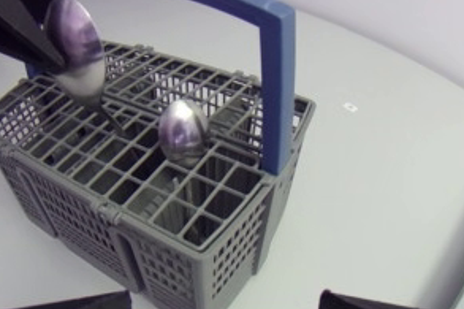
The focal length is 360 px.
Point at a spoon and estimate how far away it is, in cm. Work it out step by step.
Location: (182, 121)
Opposite edges: (183, 100), (183, 165)
Apparent span = 165 − 100 = 65 px
True span ≈ 4.0 cm
Depth = focal length × true span ÷ apparent span = 360 × 4.0 ÷ 65 = 22.2 cm
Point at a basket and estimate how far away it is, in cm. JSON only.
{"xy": [136, 224], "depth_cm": 17.9}
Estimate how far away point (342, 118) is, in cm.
43.3
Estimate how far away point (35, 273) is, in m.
0.28
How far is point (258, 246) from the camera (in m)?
0.25
